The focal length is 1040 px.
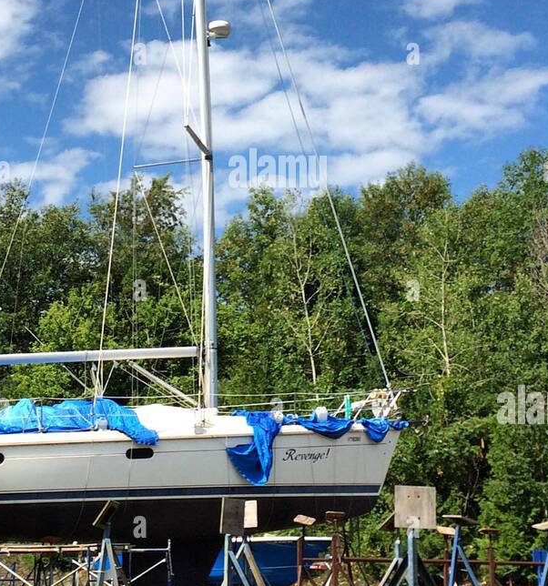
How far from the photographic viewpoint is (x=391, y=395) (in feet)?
68.0

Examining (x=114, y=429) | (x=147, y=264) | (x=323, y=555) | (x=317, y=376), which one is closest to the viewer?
(x=114, y=429)

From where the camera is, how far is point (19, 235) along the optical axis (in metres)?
54.2

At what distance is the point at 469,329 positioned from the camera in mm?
37428

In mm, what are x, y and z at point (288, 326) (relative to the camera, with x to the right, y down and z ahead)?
(564, 1307, 41870)

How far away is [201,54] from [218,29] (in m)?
0.68

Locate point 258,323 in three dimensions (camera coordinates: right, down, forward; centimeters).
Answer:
(-63, 126, 4400)

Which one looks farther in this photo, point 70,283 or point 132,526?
point 70,283

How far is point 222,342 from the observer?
147 feet

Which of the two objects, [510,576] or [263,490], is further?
[510,576]

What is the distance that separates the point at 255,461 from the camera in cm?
1933

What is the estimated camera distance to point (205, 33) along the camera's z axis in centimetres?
2227

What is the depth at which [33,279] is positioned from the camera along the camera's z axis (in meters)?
52.8

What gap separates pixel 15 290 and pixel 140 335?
10.1 metres

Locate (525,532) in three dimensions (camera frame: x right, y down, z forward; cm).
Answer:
(690, 655, 2905)

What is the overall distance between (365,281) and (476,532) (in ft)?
66.0

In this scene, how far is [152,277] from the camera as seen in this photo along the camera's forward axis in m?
49.4

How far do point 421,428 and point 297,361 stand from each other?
857 cm

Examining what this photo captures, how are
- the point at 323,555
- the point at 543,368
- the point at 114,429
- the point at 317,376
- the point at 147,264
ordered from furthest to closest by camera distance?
the point at 147,264, the point at 317,376, the point at 543,368, the point at 323,555, the point at 114,429

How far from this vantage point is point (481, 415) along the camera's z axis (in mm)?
34118

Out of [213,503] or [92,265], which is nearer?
[213,503]

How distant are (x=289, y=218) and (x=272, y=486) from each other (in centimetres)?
3026

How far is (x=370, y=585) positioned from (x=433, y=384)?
10.8m
